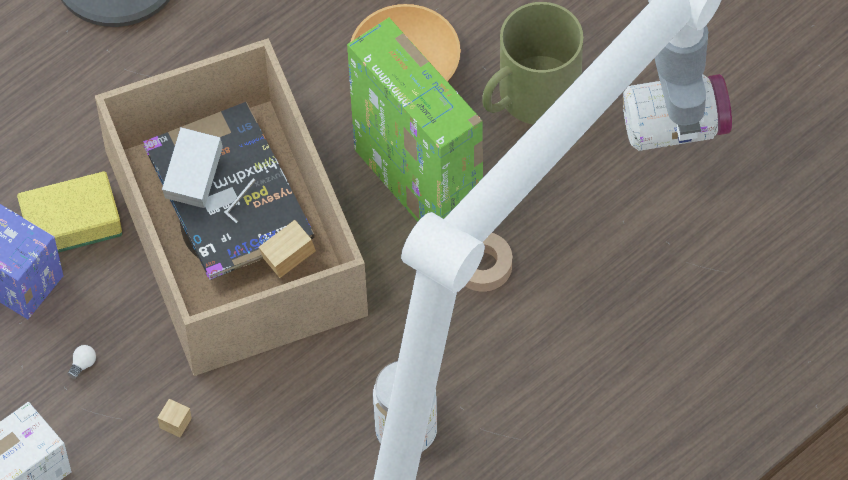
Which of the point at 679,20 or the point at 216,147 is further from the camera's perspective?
the point at 216,147

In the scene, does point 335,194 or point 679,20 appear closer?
point 679,20

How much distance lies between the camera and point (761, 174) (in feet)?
12.418

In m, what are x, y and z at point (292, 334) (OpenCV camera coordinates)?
(-0.141, 0.102, 3.680)

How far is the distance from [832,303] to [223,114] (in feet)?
2.281

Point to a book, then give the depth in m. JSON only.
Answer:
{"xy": [230, 178], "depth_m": 3.719}

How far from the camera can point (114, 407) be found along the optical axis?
366.1cm

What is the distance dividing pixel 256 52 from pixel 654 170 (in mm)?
459

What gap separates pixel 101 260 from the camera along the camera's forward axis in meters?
3.747

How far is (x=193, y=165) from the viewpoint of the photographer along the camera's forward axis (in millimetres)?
3679

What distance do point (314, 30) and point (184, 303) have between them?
1.232 ft

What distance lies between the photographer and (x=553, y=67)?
3851mm

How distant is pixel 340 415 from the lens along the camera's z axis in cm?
365.2

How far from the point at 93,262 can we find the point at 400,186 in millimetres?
346

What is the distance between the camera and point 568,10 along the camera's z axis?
3760 mm

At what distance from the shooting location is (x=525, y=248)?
374.5 centimetres

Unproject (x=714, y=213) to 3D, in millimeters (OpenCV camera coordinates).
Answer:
(319, -29, 3762)
